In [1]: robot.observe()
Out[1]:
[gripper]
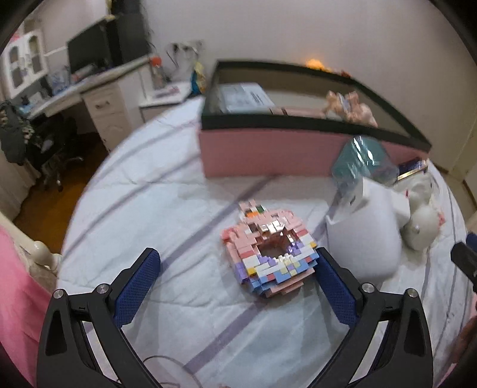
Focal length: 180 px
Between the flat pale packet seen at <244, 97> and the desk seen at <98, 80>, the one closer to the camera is the flat pale packet.
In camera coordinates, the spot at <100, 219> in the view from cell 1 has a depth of 0.124 m.
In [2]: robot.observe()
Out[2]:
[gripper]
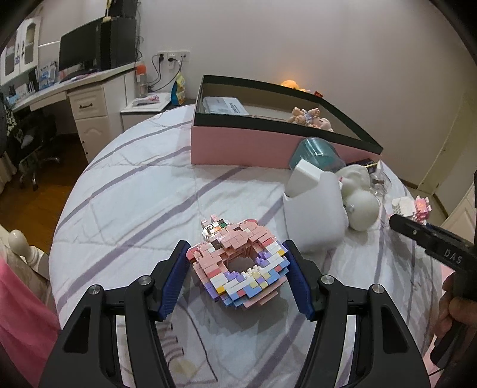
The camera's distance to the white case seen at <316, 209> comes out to 0.123 m.
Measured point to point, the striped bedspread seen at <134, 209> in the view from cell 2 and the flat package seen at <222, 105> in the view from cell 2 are 0.192 m apart.
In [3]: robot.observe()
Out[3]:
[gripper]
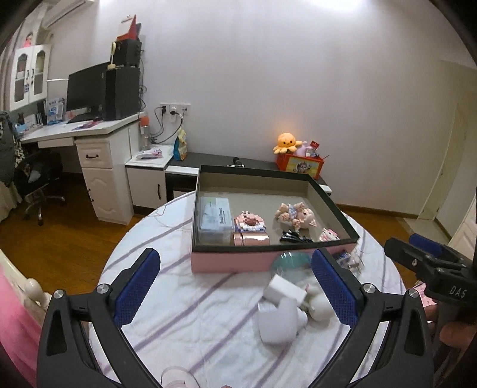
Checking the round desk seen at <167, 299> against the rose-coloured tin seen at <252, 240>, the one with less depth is the round desk.
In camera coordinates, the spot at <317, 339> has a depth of 0.166 m.
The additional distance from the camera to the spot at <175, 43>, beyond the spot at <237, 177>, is 0.524 m.
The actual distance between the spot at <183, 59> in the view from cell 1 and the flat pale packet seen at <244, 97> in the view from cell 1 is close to 1.247 m.
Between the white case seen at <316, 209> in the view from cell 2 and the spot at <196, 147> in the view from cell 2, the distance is 0.129 m.
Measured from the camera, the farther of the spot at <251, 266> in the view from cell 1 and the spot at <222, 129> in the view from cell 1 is the spot at <222, 129> in the view from cell 1.
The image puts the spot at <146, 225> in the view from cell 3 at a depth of 0.303 m.
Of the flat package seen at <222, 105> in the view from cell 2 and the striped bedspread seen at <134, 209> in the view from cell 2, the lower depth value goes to the striped bedspread.
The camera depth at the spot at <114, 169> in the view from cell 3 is 0.960 m.
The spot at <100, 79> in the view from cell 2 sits 0.637 m from the camera.
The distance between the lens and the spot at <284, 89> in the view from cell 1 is 0.291 m.
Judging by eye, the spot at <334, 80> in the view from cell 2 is 1.103 m from the camera.
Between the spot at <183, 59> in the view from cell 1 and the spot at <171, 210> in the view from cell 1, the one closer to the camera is the spot at <171, 210> in the view from cell 1.
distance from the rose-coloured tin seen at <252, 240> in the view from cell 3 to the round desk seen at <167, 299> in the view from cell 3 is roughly 0.142 m
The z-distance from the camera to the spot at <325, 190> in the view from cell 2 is 0.126 m.
